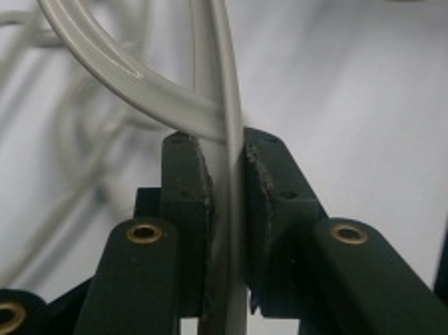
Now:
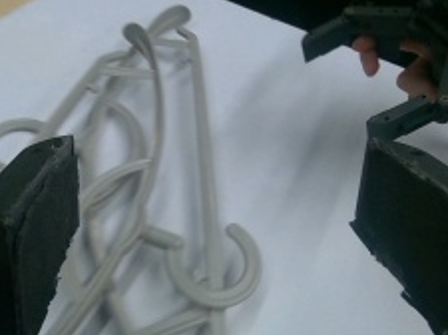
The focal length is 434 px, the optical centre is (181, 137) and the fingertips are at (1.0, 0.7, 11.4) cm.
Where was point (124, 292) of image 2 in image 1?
[120, 173]
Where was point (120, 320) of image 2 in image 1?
[116, 200]
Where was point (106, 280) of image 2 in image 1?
[95, 164]
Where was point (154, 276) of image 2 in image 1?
[148, 156]
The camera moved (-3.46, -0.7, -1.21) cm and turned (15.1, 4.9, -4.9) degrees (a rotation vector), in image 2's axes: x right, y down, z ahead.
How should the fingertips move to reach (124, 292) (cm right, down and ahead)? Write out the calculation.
Match in image 1: (120, 173)
Lens distortion: small
Without the rotation = (120, 173) rotated by (-15.1, -4.9, 4.9) degrees = (68, 288)
Disparity in x = 68 - 124 = -56 px
Pixels from centre = 68 - 181 = -113 px
Depth = (focal length * move right - pixels from centre * move ahead) / disparity = (434 * (-3.46) - (-113) * (-1.21)) / (-56) = (-1501.64 - 136.73) / (-56) = -1638.37 / (-56) = 29.3 cm
Right of the camera = (x - centre x) * depth / focal length = (124 - 181) * 29.3 / 434 = -3.8 cm
Down from the camera = (y - centre y) * depth / focal length = (292 - 137) * 29.3 / 434 = 10.5 cm
From the fingertips = (right, down, depth) - fingertips = (-3.8, 10.5, 29.3) - (1.0, 0.7, 11.4) = (-4.8, 9.8, 17.9) cm
Would the fingertips close on that exact spot? no
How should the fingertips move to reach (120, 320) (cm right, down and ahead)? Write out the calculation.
Match in image 1: (116, 200)
Lens distortion: small
Without the rotation = (116, 200) rotated by (-15.1, -4.9, 4.9) degrees = (60, 318)
Disparity in x = 60 - 120 = -60 px
Pixels from centre = 60 - 181 = -121 px
Depth = (focal length * move right - pixels from centre * move ahead) / disparity = (434 * (-3.46) - (-121) * (-1.21)) / (-60) = (-1501.64 - 146.41) / (-60) = -1648.05 / (-60) = 27.5 cm
Right of the camera = (x - centre x) * depth / focal length = (120 - 181) * 27.5 / 434 = -3.9 cm
Down from the camera = (y - centre y) * depth / focal length = (320 - 137) * 27.5 / 434 = 11.6 cm
From the fingertips = (right, down, depth) - fingertips = (-3.9, 11.6, 27.5) - (1.0, 0.7, 11.4) = (-4.9, 10.9, 16.1) cm
Would the fingertips close on that exact spot? no
